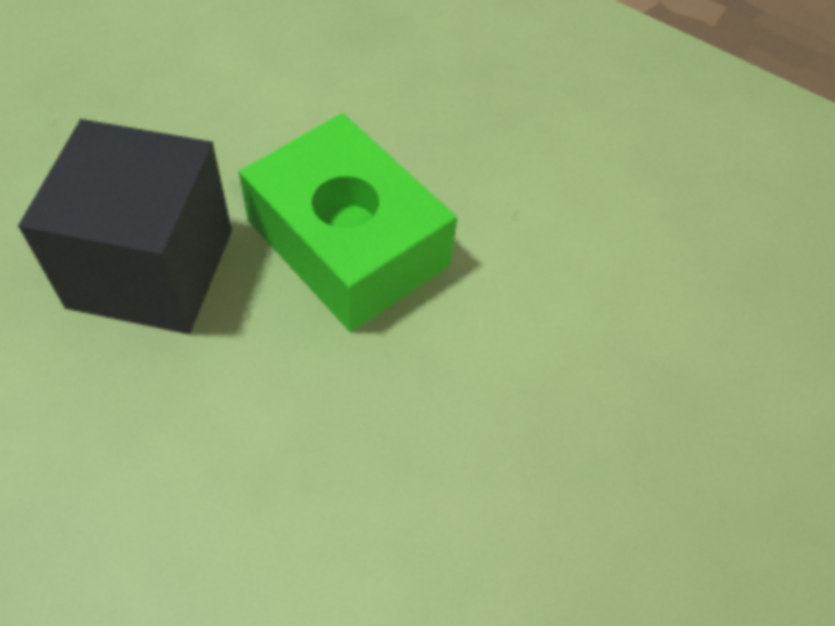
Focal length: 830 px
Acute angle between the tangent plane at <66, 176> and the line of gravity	90°
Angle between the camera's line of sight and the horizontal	57°
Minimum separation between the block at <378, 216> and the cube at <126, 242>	0.7 cm
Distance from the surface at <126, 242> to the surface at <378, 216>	7.8 cm
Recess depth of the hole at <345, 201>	1.5 cm
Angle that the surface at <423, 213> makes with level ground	0°
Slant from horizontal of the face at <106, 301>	90°
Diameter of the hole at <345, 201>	2.2 cm
